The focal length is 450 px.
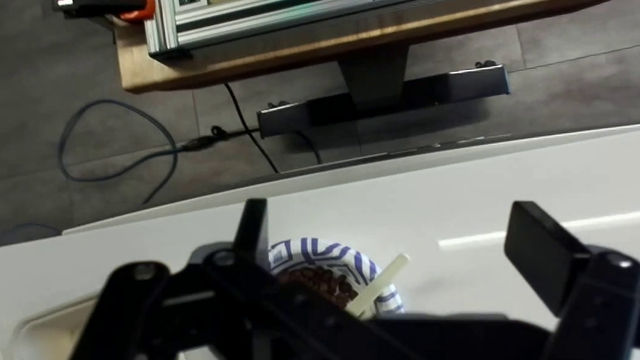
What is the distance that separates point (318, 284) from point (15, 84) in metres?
1.555

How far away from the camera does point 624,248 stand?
0.349 metres

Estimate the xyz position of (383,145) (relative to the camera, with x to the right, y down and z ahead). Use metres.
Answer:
(0.177, -0.096, 1.248)

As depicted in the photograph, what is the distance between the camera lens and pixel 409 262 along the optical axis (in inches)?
14.52

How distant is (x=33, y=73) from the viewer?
1.458 metres

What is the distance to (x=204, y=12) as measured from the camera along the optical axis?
476 millimetres

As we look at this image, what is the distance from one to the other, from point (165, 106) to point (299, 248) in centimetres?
115.2

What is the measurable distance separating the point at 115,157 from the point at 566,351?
4.923 ft

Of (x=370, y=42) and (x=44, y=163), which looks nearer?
(x=370, y=42)

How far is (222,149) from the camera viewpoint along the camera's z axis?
1337mm

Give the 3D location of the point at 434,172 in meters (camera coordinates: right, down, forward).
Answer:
(0.094, -0.006, 0.371)

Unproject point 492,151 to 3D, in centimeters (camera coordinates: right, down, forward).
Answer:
(14.2, -2.4, 37.6)

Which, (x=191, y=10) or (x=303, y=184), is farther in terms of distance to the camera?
(x=191, y=10)

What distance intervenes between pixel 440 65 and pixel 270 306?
1.220m

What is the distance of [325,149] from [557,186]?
3.072 ft

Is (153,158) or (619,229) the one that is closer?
(619,229)

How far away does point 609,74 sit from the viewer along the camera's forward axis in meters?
1.159

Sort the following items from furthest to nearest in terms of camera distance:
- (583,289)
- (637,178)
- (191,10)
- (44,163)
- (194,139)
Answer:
(44,163), (194,139), (191,10), (637,178), (583,289)

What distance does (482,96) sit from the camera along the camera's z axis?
3.624 feet

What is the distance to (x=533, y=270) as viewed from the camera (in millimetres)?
146

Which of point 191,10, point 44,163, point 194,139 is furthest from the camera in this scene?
point 44,163

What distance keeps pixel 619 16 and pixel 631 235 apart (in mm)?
1061

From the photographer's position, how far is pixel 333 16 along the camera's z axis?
471 mm
